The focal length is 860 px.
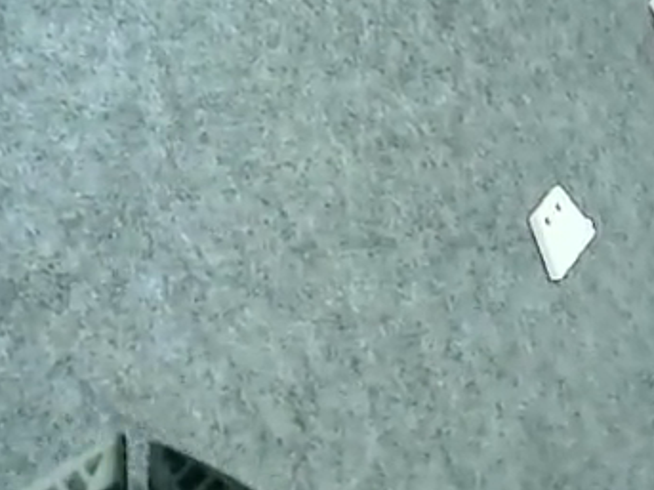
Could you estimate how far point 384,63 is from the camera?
0.806ft

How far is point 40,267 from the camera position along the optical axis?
17.2 centimetres

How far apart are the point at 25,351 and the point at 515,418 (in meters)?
0.141

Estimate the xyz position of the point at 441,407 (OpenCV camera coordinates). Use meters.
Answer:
(0.030, 0.043, 0.232)

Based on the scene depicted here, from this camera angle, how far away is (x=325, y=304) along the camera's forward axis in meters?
0.217

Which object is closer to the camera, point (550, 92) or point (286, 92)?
point (286, 92)

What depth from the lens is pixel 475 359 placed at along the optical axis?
24.4cm

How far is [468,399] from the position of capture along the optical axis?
239 millimetres

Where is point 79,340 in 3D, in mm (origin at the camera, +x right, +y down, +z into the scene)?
(-51, 20, 174)

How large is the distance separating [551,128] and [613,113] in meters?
0.031

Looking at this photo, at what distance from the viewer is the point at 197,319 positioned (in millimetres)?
192

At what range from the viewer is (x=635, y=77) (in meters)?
0.313

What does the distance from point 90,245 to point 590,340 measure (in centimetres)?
16.3

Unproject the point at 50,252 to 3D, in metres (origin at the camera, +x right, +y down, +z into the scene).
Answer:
(-0.057, 0.001, 0.174)

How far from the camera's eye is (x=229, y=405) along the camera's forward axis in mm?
192

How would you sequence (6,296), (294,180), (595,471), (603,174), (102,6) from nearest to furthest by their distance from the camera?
(6,296) → (102,6) → (294,180) → (595,471) → (603,174)

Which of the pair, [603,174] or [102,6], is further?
[603,174]

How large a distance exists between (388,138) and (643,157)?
0.109 meters

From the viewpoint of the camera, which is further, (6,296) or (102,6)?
(102,6)

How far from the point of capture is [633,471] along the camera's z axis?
27.2cm

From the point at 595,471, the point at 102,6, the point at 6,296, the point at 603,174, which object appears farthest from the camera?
the point at 603,174

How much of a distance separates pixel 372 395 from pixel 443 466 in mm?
28

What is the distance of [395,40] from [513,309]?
8.3 cm
